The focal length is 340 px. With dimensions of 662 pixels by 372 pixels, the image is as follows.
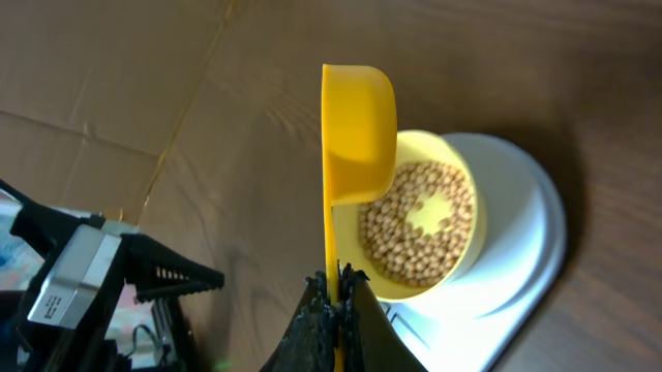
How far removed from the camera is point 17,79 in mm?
685

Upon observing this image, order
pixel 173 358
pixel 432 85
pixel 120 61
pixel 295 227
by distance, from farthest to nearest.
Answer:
1. pixel 120 61
2. pixel 173 358
3. pixel 295 227
4. pixel 432 85

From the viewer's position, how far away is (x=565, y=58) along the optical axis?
0.26 m

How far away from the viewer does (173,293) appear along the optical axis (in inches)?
11.34

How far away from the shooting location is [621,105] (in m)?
0.23

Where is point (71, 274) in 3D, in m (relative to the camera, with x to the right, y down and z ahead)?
(-0.134, 0.047, 0.175)

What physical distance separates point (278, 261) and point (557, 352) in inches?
12.24

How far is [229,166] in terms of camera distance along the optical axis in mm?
614

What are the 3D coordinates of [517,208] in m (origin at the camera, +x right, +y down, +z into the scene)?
(0.123, 0.016, 0.216)

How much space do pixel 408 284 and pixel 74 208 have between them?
36.82 inches

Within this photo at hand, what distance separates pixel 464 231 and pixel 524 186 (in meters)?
0.05

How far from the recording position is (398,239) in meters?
0.26

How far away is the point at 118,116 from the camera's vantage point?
31.80 inches

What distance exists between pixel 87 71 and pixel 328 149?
0.85 metres

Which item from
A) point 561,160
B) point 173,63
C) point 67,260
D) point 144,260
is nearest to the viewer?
point 67,260

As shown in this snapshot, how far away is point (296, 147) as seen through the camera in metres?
0.48

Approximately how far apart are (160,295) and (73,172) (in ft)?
2.36

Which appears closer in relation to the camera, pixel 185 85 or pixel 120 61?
pixel 120 61

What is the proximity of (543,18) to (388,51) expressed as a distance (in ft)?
0.53

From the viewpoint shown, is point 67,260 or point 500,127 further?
point 500,127

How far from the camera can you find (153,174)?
912 mm

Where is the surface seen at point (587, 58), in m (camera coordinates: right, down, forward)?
(0.192, -0.093, 0.246)

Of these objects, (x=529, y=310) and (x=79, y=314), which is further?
(x=529, y=310)
